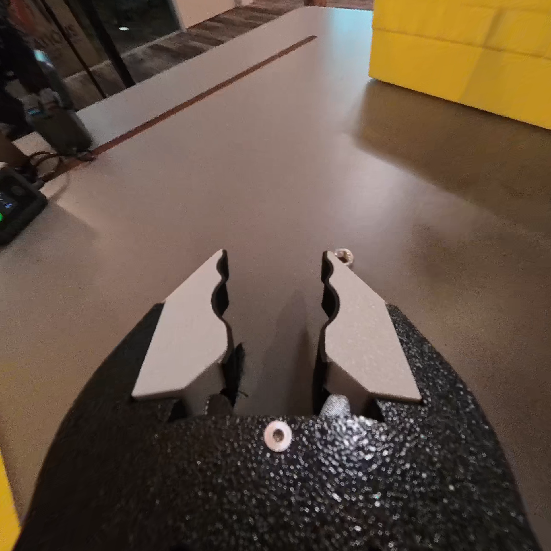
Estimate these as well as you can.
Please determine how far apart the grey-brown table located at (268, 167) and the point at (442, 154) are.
It comes to 18.0 centimetres.

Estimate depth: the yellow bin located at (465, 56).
Approximately 24.1 centimetres.

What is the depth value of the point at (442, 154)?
Maybe 23.5 centimetres.

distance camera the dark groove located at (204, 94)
38.0 centimetres or so.

